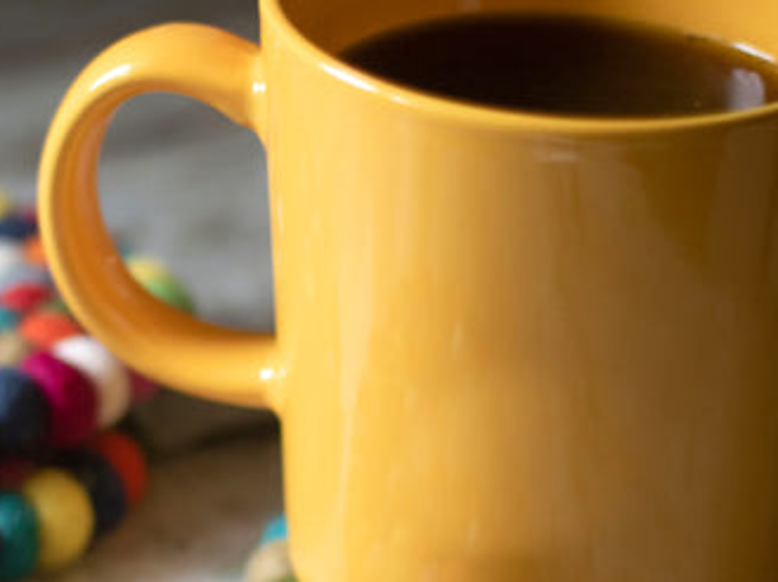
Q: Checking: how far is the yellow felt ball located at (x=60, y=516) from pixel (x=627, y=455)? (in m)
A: About 0.114 metres.
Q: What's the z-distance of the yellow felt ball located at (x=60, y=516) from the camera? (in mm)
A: About 466 millimetres.
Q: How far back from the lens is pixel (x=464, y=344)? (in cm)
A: About 38.4 centimetres.
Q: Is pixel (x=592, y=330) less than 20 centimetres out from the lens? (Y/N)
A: N.
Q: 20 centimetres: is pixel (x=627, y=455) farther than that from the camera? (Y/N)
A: Y.
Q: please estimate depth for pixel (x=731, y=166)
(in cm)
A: About 36.8 centimetres.
